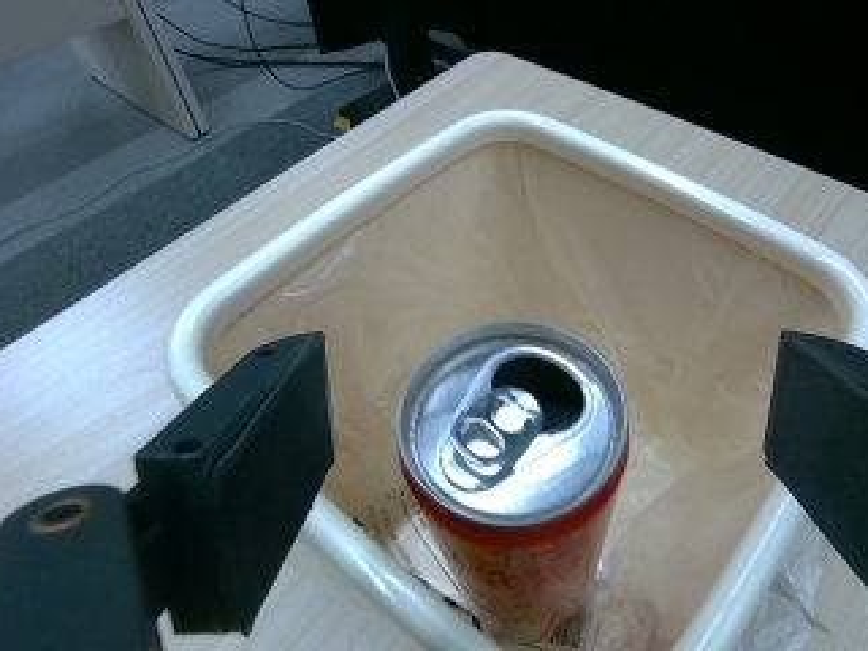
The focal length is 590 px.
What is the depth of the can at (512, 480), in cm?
13.6
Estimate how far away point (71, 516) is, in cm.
6.0
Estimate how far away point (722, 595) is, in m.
0.120
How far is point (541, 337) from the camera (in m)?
0.152
